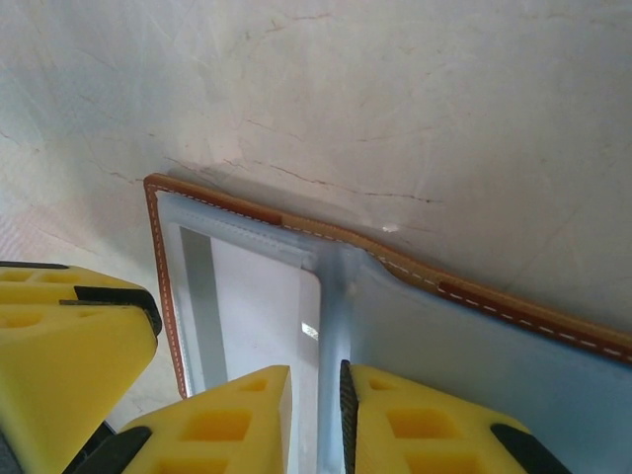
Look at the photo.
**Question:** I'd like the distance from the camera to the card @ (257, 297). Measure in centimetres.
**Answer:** Approximately 10.2 cm.

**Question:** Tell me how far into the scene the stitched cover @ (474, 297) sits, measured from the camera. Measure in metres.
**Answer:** It's 0.074 m away.

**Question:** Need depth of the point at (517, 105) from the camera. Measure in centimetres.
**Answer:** The camera is 6.3 cm from the point at (517, 105).

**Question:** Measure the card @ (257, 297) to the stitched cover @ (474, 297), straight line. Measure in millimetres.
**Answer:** Close to 54 mm.

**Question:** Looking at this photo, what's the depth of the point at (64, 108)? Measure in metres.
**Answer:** Depth: 0.155 m.

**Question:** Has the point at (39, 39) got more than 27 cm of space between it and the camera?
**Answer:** No

